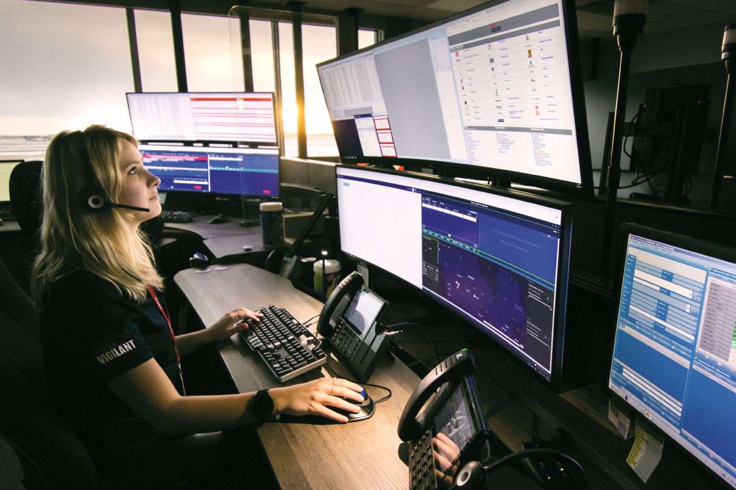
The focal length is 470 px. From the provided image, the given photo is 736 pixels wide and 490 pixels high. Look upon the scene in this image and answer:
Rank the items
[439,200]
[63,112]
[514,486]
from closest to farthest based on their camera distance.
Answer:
[514,486], [439,200], [63,112]

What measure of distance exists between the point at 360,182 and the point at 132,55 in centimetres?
438

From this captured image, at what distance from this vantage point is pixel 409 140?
1538mm

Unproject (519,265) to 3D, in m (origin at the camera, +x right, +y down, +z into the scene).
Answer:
(0.30, 0.04, 0.93)

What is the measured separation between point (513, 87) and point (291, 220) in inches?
62.1

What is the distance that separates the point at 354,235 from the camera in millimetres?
1665

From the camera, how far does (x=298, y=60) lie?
5.50 meters

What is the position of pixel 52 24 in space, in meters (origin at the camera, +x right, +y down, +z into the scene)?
(-2.95, -2.07, 4.63)

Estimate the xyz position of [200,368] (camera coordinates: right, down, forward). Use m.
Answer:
(-0.64, 0.47, 1.82)

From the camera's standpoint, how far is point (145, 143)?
3.44 meters

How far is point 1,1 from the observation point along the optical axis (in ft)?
14.7

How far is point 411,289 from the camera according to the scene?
137cm

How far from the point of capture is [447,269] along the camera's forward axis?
119 centimetres

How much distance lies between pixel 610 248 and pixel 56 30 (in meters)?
5.37

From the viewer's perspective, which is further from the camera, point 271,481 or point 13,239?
point 13,239

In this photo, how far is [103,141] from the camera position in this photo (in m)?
1.22

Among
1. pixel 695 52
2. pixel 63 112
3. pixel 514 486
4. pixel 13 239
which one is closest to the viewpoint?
pixel 514 486

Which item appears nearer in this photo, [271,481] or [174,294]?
[271,481]

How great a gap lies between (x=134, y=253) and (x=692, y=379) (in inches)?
49.2

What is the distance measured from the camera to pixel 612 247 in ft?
3.70

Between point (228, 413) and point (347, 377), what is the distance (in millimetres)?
307

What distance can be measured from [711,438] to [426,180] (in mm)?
809

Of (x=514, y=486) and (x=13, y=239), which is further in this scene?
(x=13, y=239)
